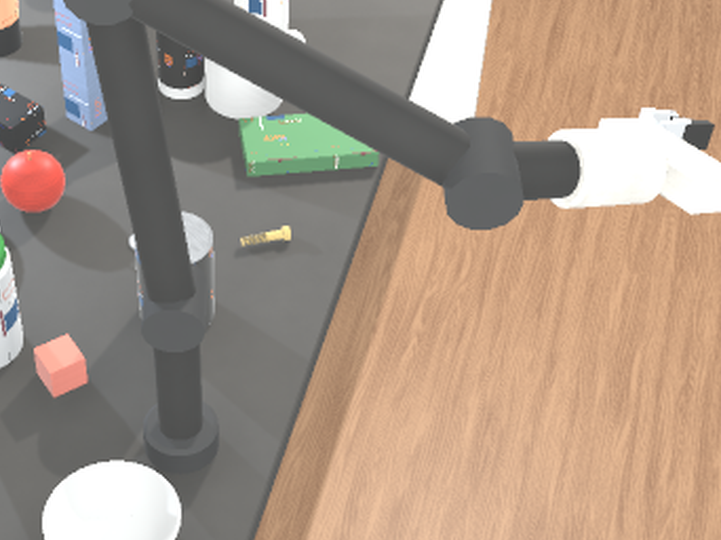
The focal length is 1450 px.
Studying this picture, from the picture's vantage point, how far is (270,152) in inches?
62.50

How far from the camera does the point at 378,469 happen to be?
2253 mm

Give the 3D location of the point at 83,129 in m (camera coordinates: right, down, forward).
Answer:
(-0.312, -0.158, 1.629)

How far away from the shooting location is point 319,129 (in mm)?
1619

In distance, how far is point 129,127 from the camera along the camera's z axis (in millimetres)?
1030

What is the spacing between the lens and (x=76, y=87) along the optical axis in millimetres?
1594

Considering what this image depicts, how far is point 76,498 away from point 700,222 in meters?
1.688

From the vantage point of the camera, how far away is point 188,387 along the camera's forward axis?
124.4cm

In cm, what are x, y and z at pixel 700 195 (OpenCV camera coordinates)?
(23.5, -5.2, 100.7)

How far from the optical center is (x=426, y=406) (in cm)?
234.6

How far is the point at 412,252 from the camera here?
2588mm

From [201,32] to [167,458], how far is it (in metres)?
0.480

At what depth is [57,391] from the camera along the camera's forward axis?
1359 millimetres

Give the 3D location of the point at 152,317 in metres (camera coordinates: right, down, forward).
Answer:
(-0.167, 0.038, 1.162)
